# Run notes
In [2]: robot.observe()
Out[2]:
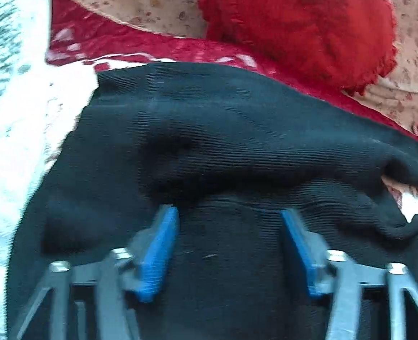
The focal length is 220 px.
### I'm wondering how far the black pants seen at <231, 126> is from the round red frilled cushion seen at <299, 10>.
27.9 centimetres

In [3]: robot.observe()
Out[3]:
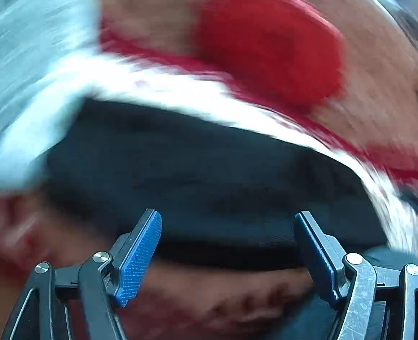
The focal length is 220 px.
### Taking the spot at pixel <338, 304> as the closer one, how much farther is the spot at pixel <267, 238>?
13.3 centimetres

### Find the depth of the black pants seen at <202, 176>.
21.1 centimetres

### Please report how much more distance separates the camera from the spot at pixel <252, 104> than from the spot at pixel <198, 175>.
15.1 centimetres

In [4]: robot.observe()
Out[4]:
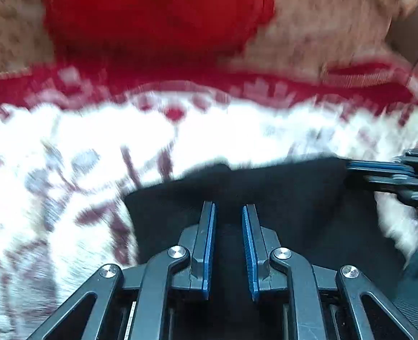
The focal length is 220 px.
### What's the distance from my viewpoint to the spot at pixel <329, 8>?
46.2 centimetres

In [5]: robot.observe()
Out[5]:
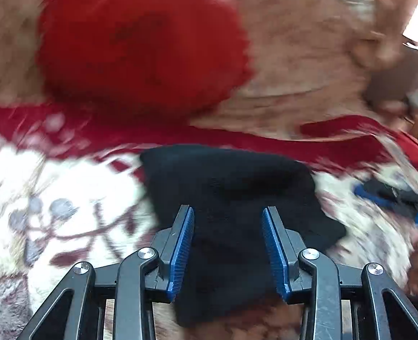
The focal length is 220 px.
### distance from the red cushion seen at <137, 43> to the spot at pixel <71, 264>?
31.0 centimetres

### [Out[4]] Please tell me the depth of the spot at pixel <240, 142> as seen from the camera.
22.2 centimetres

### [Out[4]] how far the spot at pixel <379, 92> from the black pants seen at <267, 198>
55.1 centimetres

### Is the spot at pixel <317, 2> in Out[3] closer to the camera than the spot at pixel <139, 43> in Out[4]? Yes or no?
no

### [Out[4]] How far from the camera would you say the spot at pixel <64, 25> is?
22.9 centimetres

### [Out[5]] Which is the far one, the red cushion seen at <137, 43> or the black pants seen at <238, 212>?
the red cushion

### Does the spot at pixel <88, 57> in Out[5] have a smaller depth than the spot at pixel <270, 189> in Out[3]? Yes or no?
no

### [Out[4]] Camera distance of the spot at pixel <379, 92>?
43.2 centimetres

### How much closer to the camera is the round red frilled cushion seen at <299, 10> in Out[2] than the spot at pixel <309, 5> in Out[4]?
18.4 centimetres

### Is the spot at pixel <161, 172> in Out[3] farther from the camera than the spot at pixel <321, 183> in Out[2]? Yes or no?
yes

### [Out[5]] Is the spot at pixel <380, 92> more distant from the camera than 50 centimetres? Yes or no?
yes

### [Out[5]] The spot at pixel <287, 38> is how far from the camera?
55.7 centimetres

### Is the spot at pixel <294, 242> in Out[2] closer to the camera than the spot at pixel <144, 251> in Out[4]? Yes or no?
yes

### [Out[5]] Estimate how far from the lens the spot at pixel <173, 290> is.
7.2 centimetres

